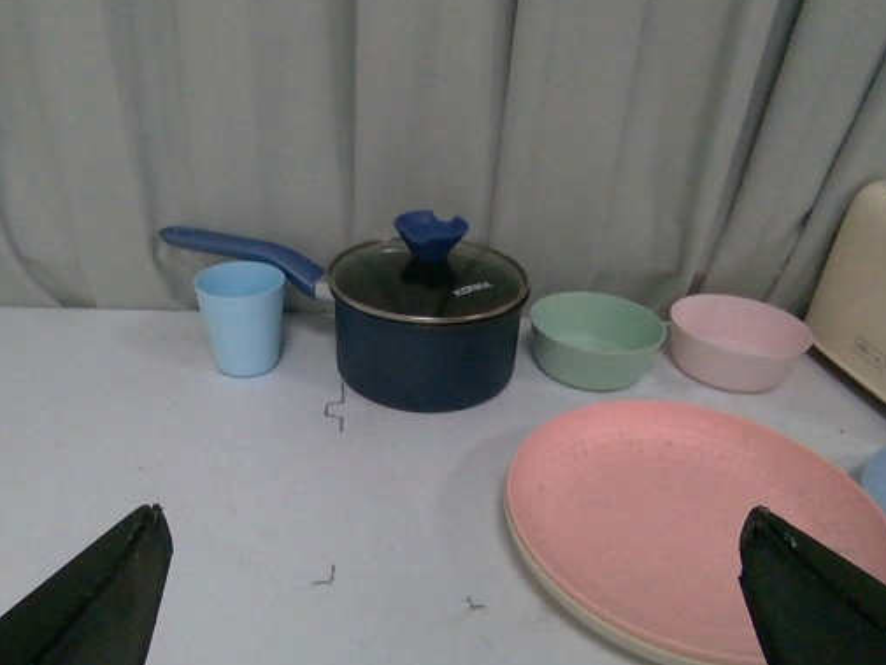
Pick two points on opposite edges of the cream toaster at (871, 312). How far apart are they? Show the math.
Actual size ≈ 18.2 cm
Endpoints: (871, 185), (871, 392)
Size in pixels = 392 - 185 = 207 px
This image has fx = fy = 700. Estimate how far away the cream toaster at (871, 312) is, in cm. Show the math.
Depth = focal length × actual size / size in pixels = 700 × 18.2 / 207 = 61.5 cm
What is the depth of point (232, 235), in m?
0.65
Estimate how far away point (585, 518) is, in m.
0.46
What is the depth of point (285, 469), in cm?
51.1
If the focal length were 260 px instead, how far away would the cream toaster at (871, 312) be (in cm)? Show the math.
Depth = focal length × actual size / size in pixels = 260 × 18.2 / 207 = 22.9 cm
